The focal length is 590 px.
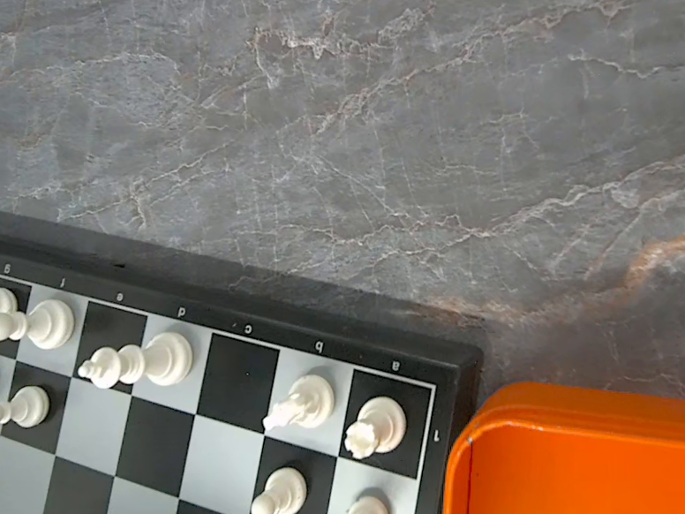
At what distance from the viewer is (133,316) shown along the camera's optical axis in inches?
10.62

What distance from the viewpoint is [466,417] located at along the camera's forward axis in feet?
0.721

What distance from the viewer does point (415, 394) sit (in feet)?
0.729

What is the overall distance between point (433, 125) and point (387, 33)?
0.148 feet

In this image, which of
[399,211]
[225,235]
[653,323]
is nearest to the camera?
[653,323]

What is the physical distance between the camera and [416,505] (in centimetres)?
22.0

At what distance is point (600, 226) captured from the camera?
21.6 centimetres

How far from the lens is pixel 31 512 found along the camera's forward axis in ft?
0.928

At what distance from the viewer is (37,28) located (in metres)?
0.323

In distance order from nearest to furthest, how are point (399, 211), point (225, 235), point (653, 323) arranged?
point (653, 323) → point (399, 211) → point (225, 235)

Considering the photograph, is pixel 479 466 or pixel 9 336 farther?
pixel 9 336

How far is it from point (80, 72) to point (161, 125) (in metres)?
0.056

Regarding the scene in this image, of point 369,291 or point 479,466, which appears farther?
point 369,291

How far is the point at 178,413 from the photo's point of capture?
258mm

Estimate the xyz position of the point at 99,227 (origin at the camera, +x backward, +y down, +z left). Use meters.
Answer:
(-0.301, -0.014, 0.113)

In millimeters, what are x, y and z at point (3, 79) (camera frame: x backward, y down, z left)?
(-329, -88, 173)

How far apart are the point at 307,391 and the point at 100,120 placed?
0.554ft

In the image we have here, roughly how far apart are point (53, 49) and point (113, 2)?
0.040 metres

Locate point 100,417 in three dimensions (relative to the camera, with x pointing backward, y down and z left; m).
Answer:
(-0.272, 0.063, 0.100)

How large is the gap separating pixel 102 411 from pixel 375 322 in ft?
0.401

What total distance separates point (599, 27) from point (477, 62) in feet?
0.164

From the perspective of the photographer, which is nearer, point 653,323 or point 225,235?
point 653,323

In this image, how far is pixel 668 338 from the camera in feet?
0.673
